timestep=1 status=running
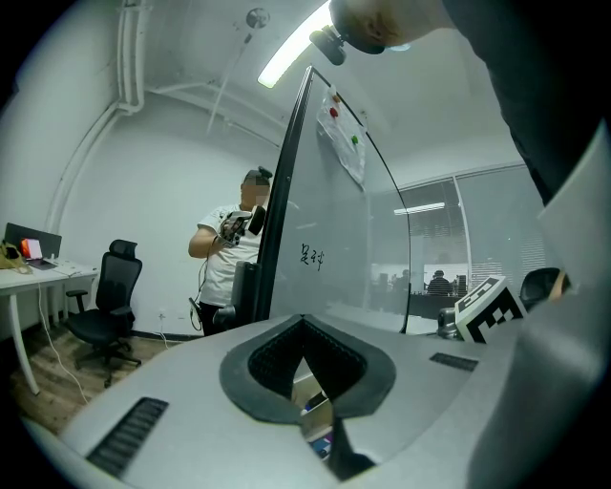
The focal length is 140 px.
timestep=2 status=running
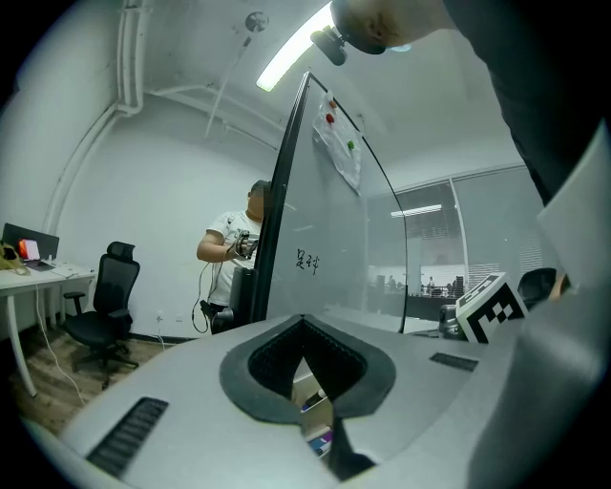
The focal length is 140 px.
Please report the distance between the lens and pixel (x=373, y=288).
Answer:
around 0.40 m
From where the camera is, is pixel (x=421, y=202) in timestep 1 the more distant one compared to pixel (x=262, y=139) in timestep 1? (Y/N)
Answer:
N
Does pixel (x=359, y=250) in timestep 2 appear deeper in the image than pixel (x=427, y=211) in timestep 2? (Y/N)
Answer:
N
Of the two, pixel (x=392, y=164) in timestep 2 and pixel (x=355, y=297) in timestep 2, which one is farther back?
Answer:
pixel (x=392, y=164) in timestep 2
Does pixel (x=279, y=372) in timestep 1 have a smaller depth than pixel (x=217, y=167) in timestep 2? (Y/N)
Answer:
Y
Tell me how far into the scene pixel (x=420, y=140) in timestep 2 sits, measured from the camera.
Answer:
around 1.56 m
